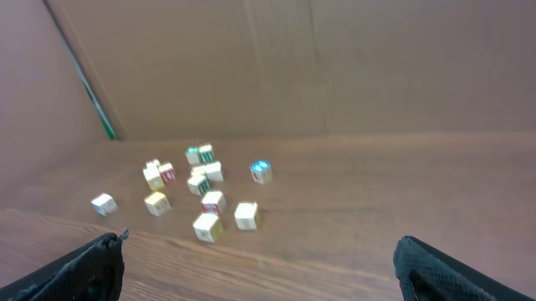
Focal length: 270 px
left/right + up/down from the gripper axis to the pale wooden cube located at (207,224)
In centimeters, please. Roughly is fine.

Left: 9 centimeters; down: 20 centimeters

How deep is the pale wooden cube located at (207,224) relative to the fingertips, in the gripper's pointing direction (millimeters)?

Around 255 millimeters

